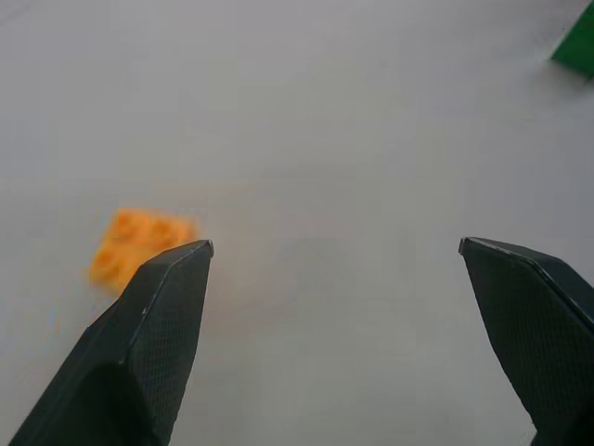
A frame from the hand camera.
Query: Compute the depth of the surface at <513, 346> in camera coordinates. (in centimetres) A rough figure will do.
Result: The depth is 8 centimetres.
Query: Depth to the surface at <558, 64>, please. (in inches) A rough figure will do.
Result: Close to 8 inches.
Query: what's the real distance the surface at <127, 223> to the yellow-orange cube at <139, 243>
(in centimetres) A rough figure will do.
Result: I'd say 1 centimetre.
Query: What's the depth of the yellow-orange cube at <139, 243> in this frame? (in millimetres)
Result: The yellow-orange cube at <139, 243> sits about 133 millimetres away.
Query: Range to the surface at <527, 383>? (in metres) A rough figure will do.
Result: 0.07 metres from the camera.
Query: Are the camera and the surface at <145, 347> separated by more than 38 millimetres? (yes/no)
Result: yes
